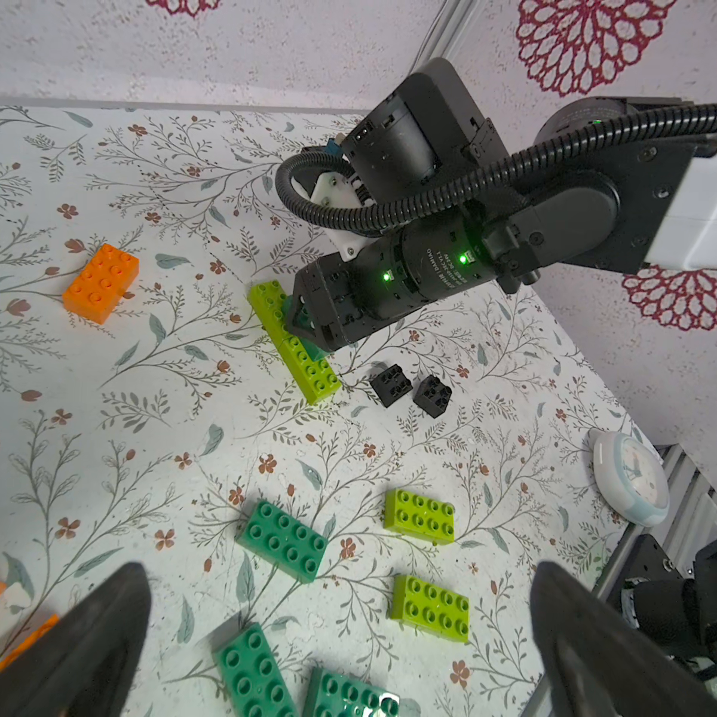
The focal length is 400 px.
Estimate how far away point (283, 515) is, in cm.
31.0
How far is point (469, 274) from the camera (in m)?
0.23
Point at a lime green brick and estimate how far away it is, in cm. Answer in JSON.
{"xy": [431, 608], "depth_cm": 33.0}
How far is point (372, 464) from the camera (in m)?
0.39
